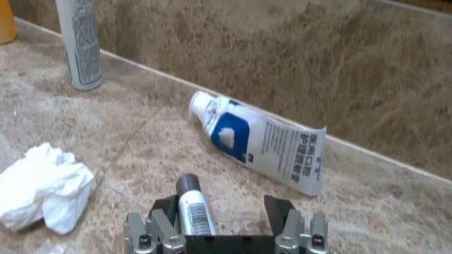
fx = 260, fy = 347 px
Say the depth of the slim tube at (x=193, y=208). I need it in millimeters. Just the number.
191

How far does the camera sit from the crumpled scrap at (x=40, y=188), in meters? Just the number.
0.196

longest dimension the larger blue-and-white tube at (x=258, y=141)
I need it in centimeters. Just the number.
11.8

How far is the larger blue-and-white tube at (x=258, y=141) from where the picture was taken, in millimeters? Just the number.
239

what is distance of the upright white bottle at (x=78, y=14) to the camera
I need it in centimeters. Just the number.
28.1

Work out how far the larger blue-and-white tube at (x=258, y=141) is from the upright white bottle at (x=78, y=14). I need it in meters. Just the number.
0.218

